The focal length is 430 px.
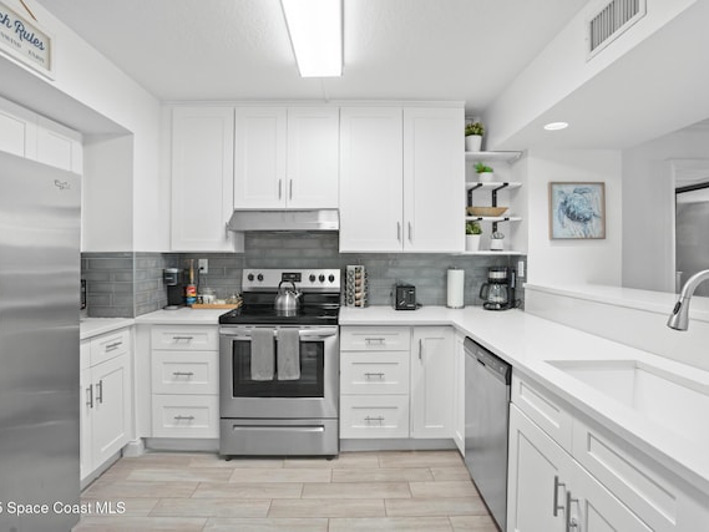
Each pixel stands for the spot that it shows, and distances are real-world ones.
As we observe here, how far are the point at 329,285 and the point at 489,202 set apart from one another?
1462 mm

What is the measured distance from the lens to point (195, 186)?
319 centimetres

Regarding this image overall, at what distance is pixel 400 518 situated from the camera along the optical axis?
217 centimetres

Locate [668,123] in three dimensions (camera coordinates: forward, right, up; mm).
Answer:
(2550, 1859, 841)

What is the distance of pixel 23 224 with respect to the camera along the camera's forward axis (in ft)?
4.82

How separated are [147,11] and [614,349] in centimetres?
270

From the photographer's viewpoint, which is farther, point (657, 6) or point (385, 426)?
point (385, 426)

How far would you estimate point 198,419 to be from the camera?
2.84 metres

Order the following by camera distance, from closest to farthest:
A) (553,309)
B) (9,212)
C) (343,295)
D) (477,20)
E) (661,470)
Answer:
(661,470), (9,212), (477,20), (553,309), (343,295)

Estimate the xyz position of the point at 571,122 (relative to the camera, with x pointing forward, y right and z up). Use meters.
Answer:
(2.56, 1.29, 0.85)

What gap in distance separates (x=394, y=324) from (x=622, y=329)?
4.17 ft

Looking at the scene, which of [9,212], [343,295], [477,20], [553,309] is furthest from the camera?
[343,295]

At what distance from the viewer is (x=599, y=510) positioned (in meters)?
1.23

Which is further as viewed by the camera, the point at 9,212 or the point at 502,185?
the point at 502,185

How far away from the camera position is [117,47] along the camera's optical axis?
2.41 meters

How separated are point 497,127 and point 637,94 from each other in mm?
1102

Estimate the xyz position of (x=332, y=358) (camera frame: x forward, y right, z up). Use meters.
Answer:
(2.80, -0.15, -0.60)

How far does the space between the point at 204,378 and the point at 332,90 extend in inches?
83.6

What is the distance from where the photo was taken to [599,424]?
1.25 meters

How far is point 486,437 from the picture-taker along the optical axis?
2.16m

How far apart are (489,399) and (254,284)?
201cm

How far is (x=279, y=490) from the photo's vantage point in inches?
95.9

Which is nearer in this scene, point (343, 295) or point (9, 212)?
point (9, 212)
